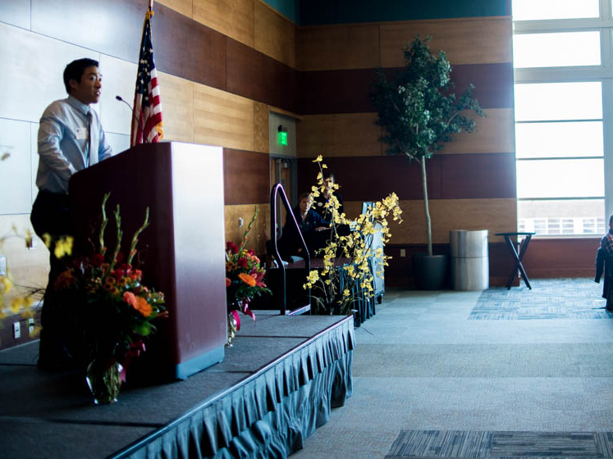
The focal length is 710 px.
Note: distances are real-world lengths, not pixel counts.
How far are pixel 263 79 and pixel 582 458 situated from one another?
7.85 meters

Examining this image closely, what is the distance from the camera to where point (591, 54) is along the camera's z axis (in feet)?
38.4

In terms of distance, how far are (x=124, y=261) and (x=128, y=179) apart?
1.10 feet

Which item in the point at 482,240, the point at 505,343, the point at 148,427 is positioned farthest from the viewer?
the point at 482,240

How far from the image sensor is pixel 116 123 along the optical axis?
22.3ft

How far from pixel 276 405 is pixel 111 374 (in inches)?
39.7

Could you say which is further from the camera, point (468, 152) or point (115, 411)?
point (468, 152)

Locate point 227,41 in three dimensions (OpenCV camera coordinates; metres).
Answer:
(-0.99, -2.39, 9.14)

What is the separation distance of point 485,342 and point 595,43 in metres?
7.49

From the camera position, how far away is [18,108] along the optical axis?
18.3 feet

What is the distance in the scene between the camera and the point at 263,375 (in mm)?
3259

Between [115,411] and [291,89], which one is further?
[291,89]

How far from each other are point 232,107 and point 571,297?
512cm

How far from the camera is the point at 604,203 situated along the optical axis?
38.3 ft

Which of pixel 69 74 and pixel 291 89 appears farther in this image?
pixel 291 89

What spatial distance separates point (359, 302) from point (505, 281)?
423 centimetres

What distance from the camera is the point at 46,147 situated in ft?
11.3

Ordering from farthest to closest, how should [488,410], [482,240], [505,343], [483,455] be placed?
[482,240] → [505,343] → [488,410] → [483,455]

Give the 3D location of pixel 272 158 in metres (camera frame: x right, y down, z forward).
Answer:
(-0.49, -1.05, 10.63)

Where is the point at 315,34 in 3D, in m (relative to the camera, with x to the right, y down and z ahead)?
(0.15, -3.18, 11.64)

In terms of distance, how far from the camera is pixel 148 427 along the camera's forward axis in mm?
2457

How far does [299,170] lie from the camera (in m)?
11.7

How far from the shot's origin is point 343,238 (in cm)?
715
